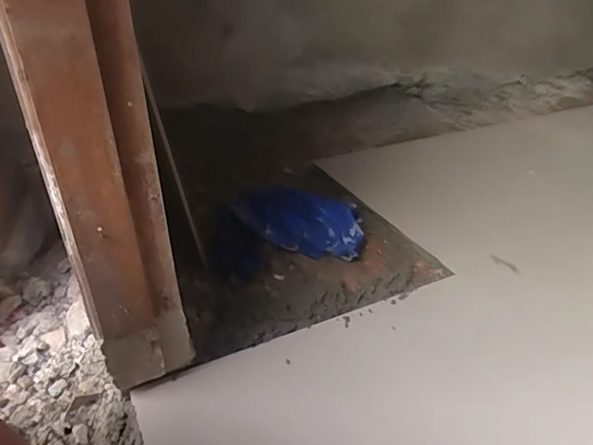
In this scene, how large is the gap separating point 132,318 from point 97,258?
0.327ft

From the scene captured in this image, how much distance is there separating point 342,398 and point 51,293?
557mm

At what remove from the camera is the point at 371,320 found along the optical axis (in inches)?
29.14

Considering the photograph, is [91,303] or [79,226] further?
[91,303]

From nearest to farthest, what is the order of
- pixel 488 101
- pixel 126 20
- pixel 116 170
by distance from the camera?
pixel 126 20, pixel 116 170, pixel 488 101

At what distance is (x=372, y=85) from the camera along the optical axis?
1611mm

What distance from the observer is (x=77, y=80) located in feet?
1.351

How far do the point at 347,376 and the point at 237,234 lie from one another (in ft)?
1.380

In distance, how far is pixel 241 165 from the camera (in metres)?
1.341

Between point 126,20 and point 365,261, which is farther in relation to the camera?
point 365,261

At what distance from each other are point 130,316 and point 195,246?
335 mm

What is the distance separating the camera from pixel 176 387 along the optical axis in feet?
2.057

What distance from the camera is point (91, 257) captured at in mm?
491

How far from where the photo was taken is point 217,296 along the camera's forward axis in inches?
33.05

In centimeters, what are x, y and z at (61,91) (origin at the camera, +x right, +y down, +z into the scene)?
(-21.5, -12.0, 41.2)

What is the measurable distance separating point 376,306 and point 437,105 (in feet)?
3.871

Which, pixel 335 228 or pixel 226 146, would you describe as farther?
pixel 226 146

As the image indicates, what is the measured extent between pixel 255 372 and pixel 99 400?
222mm

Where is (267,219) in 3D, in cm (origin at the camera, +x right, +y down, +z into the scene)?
(-6.0, -0.6, 94.3)

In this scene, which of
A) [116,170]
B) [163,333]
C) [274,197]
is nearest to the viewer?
[116,170]

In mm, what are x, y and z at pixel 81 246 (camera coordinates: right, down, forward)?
(-230, 25, 482)

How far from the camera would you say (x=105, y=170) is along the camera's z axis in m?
0.460

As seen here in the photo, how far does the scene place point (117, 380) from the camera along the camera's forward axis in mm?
590
